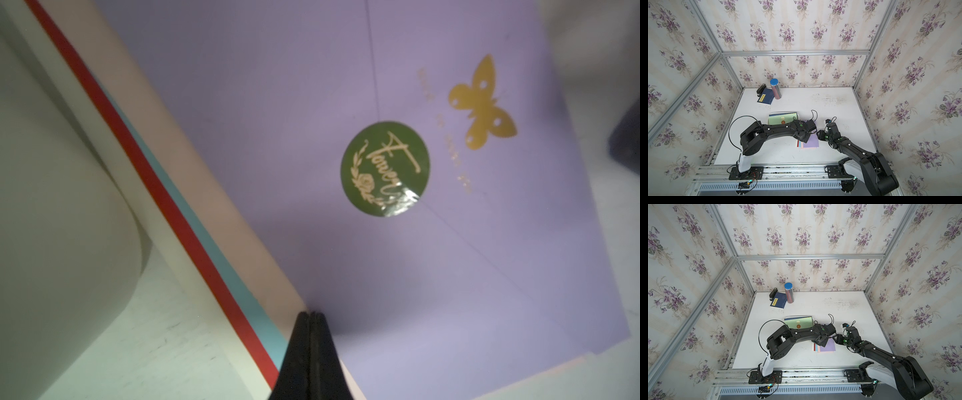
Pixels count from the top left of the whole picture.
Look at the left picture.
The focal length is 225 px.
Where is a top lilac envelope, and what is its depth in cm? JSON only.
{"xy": [346, 260], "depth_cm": 9.3}
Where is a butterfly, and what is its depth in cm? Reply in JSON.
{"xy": [482, 104], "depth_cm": 7.3}
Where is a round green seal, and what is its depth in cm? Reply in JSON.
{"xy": [384, 169], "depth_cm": 8.2}
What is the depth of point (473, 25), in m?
0.068
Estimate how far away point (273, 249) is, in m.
0.094
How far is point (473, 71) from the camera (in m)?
0.071
